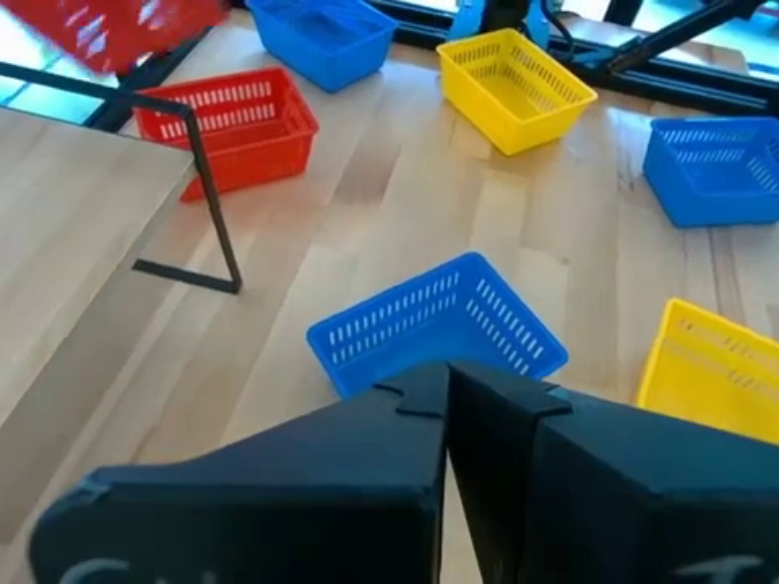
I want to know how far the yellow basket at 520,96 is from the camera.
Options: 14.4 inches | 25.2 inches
25.2 inches
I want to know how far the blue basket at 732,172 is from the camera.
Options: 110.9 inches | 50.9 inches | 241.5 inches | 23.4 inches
23.4 inches
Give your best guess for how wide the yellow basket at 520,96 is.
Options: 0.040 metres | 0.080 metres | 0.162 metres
0.162 metres
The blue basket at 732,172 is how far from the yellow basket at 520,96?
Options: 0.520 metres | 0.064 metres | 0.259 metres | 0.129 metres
0.259 metres
